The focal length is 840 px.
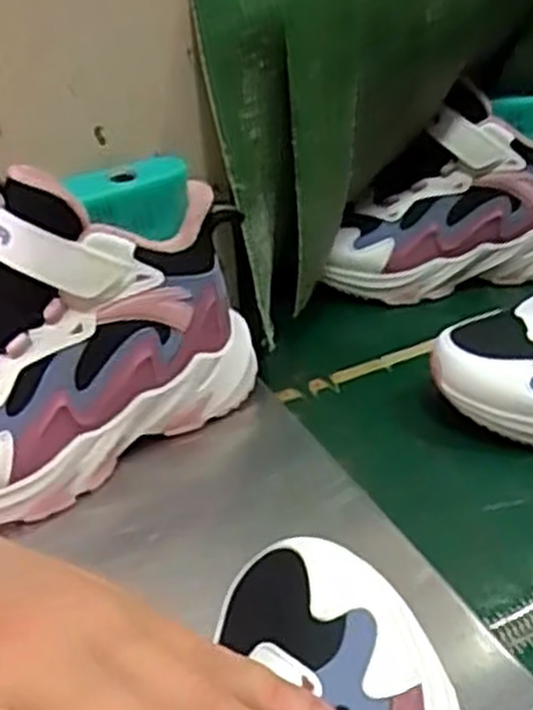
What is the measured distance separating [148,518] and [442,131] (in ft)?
1.166

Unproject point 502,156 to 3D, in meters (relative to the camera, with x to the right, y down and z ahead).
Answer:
(0.173, -0.143, 0.630)

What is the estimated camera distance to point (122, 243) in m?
0.440

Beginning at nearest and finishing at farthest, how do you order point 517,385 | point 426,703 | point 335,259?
point 426,703, point 517,385, point 335,259

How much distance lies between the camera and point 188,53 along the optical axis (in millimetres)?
487

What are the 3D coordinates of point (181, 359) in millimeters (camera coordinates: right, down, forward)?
(-46, 3, 472)

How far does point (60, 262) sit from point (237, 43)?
0.522 feet

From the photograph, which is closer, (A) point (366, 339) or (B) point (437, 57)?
(B) point (437, 57)

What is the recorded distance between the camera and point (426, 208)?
65.3cm

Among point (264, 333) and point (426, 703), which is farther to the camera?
point (264, 333)

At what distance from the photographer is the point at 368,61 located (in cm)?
53.0

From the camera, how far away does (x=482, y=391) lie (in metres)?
0.501

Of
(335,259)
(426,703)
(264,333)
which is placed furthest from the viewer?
(335,259)

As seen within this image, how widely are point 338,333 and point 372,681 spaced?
453mm

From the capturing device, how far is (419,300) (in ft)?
2.185

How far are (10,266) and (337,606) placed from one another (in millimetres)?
259

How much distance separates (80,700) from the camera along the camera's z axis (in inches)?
6.83

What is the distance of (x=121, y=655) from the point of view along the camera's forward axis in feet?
0.618

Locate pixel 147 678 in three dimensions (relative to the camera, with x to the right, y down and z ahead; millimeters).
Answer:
(-27, 73, 186)

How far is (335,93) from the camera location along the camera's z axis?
20.92 inches

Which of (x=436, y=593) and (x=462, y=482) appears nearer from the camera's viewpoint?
(x=436, y=593)

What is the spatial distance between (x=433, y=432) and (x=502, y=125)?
0.821ft

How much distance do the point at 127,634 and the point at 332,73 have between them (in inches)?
15.92
